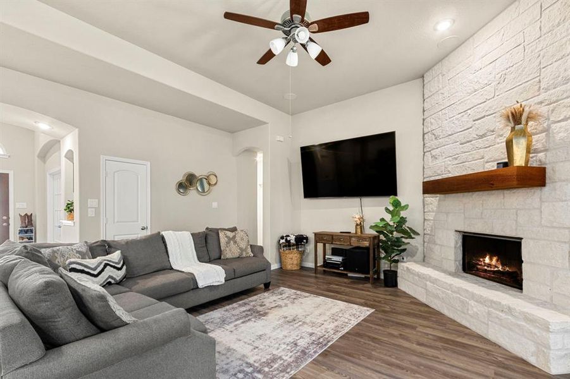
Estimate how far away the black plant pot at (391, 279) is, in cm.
409.8
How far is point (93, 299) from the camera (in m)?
1.370
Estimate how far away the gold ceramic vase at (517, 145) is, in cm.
252.5
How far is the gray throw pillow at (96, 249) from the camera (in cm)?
299.4
